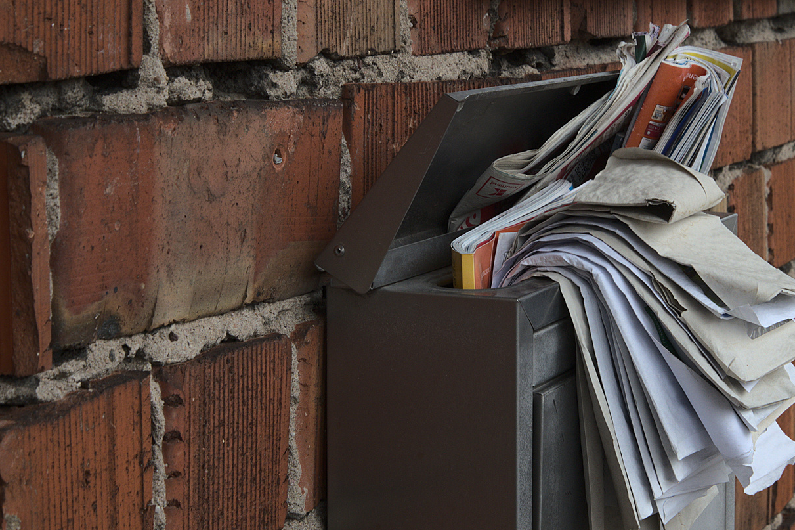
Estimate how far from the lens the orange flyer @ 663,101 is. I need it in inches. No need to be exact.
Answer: ~45 in
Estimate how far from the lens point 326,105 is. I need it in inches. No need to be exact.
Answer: ~43 in
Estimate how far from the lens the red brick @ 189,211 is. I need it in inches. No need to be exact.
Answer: ~39 in
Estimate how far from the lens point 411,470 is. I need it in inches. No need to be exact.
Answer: ~41 in
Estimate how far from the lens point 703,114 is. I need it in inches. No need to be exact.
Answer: ~45 in
